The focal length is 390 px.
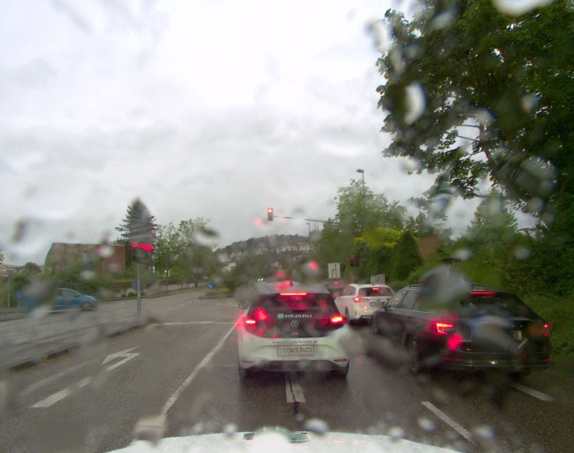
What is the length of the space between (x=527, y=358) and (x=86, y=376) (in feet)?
22.1

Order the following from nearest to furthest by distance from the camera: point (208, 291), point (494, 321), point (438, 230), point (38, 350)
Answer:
point (494, 321), point (38, 350), point (208, 291), point (438, 230)

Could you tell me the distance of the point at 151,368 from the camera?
271 inches

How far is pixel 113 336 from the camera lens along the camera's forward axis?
1074 centimetres

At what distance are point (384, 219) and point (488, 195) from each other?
150ft

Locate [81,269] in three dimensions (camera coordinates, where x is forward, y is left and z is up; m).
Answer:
(41.18, 22.22, -4.68)

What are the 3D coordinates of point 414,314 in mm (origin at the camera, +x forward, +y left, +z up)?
(5834, -1877, -1305)

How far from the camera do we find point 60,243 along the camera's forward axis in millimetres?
72471

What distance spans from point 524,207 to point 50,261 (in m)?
79.3

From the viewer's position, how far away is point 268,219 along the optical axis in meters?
29.7

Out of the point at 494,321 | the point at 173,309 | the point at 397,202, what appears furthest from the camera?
the point at 397,202

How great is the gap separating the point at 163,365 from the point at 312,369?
3020 millimetres

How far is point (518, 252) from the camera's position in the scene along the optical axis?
11.3m

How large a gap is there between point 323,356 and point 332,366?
196mm

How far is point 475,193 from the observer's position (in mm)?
14163

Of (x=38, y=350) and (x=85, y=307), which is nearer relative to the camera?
(x=38, y=350)

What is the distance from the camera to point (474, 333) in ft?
17.9

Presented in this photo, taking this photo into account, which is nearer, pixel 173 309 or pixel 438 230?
pixel 173 309

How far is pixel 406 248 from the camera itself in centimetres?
2628

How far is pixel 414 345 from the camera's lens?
6.34m

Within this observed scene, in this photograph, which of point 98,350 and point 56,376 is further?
point 98,350

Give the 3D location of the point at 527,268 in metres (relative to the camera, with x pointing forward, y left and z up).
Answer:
(10.87, -6.42, -1.17)

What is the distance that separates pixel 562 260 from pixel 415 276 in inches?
464
